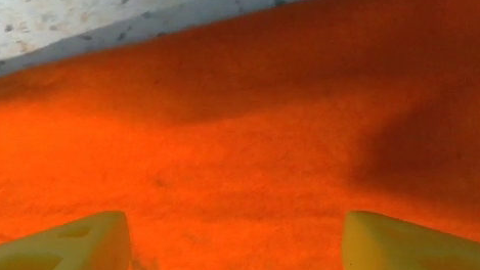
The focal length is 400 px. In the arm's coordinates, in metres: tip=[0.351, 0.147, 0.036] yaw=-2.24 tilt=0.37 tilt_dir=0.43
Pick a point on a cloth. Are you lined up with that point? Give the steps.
Cloth: at (237, 140)
Spot straight below the gripper: (262, 177)
Error right in the picture ≈ -0.007 m
Error up in the picture ≈ 0.011 m
Picture right, in the arm's axes = (cos(yaw), sin(yaw)) = (cos(-2.24), sin(-2.24)) = (-0.620, -0.784)
Picture up, in the arm's axes = (-sin(yaw), cos(yaw)) = (0.784, -0.620)
Move = error right × picture right + error up × picture up = -0.007 × (-0.620, -0.784) + 0.011 × (0.784, -0.620) = (0.013, -0.001) m
New position = tip + move = (0.351, 0.147) + (0.013, -0.001) = (0.364, 0.146) m
Distance to move = √(0.013² + (-0.001)²) = 0.013 m
Lined up (within 0.02 m)? 0.013 < 0.02, so yes
